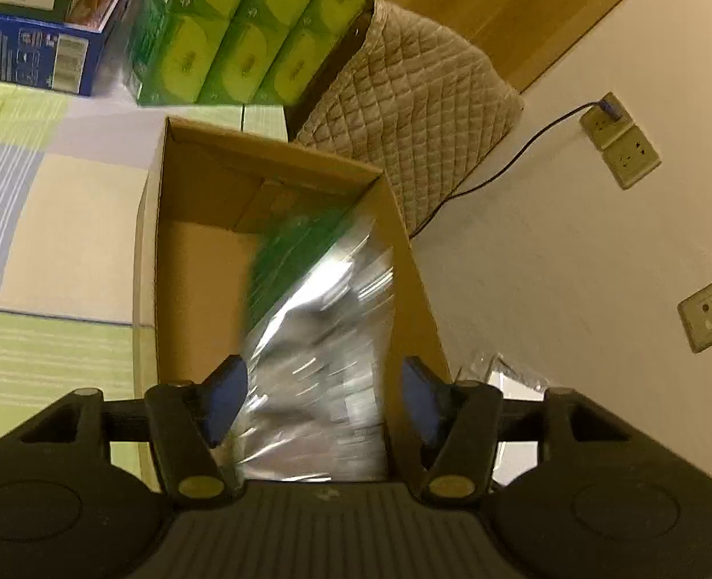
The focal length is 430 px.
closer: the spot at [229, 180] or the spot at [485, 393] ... The spot at [485, 393]
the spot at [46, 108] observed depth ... 34 centimeters
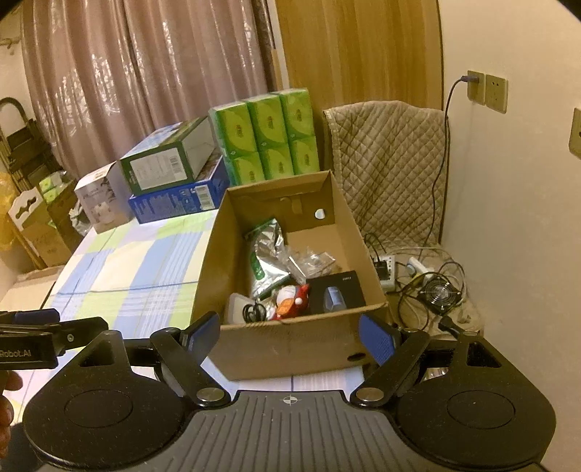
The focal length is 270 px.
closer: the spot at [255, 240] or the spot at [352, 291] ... The spot at [352, 291]
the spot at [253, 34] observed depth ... 112 centimeters
